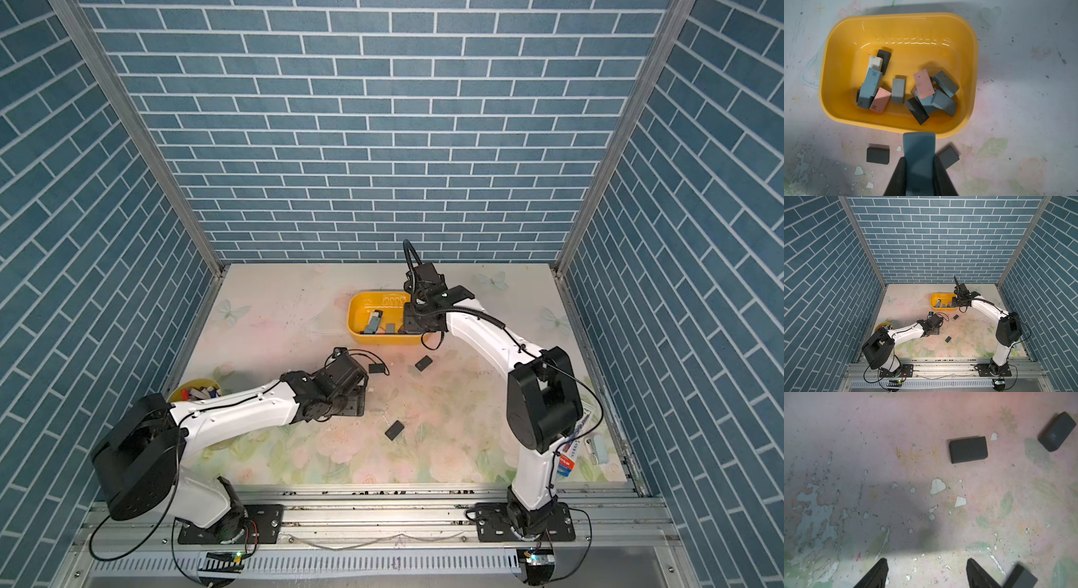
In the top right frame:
Measured end to end, the storage box near (x=840, y=42) is approximately 24.7 centimetres.
Of the two, the blue-grey eraser near (x=919, y=148) and the storage box near (x=840, y=42), the one nearest the camera is the blue-grey eraser.
The real-world distance between the storage box near (x=840, y=42) and the blue-grey eraser near (x=919, y=148) is approximately 23.3 centimetres.
The real width of the storage box near (x=840, y=42) is roughly 16.5 centimetres.
